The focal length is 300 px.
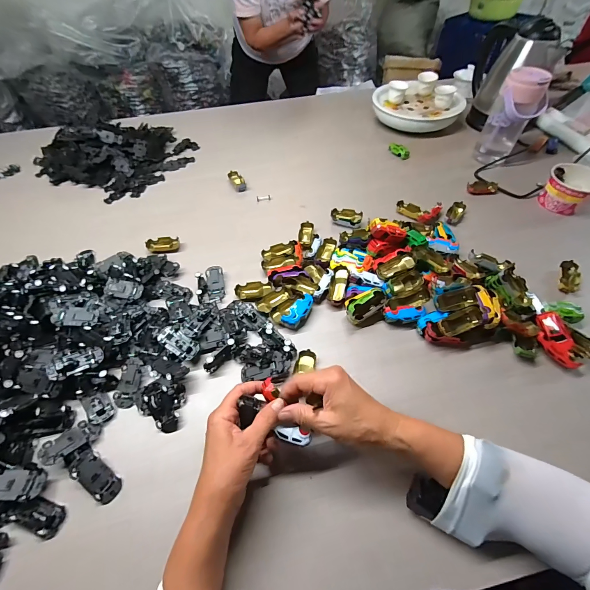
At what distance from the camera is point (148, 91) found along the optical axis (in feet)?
6.372

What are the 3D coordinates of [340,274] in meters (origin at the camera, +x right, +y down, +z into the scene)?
(0.079, -0.034, 0.517)

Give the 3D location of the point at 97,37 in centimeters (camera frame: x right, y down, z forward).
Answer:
(-116.2, -151.7, 174.7)

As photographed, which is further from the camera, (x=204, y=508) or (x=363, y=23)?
(x=363, y=23)

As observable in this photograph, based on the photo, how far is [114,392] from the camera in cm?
41.9

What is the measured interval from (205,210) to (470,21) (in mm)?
2181

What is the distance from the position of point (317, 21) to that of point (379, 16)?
131.2 centimetres

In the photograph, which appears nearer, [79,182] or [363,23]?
[79,182]

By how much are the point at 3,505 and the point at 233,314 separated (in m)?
0.347

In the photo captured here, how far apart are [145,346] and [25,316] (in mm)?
180

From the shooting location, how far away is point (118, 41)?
1794mm

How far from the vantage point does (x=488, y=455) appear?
0.292 meters

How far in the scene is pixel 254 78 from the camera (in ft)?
5.011

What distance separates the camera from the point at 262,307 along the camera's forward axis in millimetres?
502

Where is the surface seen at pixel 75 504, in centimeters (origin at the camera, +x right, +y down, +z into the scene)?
(-26.0, 24.8, 34.8)

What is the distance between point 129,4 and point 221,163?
6.189 feet

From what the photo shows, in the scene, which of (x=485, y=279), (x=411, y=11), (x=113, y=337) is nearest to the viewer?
(x=113, y=337)

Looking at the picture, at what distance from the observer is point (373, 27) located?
194.4 cm

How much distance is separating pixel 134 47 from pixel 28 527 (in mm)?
2431

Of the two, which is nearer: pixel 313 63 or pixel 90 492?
pixel 90 492

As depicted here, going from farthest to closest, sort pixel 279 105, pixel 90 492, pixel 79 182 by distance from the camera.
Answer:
1. pixel 279 105
2. pixel 79 182
3. pixel 90 492

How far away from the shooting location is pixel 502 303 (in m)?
0.477

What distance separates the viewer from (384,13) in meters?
1.940
